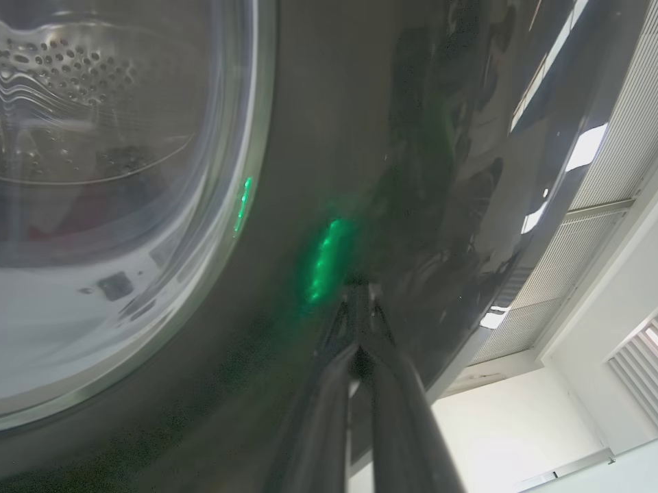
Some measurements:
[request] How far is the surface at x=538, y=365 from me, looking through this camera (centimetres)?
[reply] 245
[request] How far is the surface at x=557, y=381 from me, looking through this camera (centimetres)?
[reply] 231
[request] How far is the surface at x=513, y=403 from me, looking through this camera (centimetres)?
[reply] 226
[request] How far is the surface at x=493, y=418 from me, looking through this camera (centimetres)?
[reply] 221
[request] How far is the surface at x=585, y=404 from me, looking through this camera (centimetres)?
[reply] 215
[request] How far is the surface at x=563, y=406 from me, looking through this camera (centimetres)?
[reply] 219
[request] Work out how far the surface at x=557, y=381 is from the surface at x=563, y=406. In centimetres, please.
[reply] 18
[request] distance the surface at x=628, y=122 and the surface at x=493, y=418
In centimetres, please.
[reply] 196
